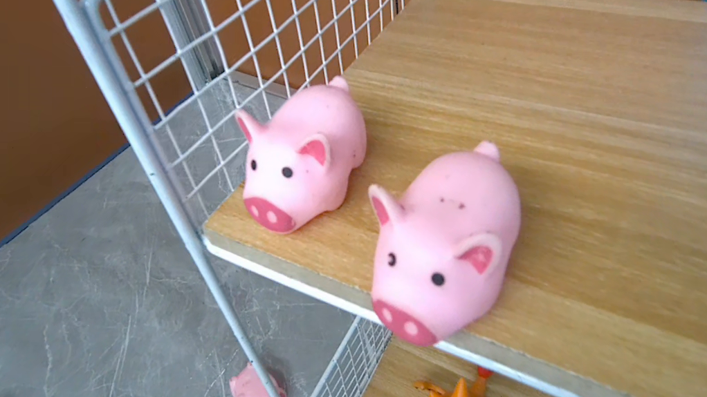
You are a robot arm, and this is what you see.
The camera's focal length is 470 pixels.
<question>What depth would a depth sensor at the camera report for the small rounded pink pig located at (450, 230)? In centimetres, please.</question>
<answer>around 10.4 cm</answer>
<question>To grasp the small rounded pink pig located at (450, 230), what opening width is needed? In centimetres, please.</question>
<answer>around 3.9 cm</answer>
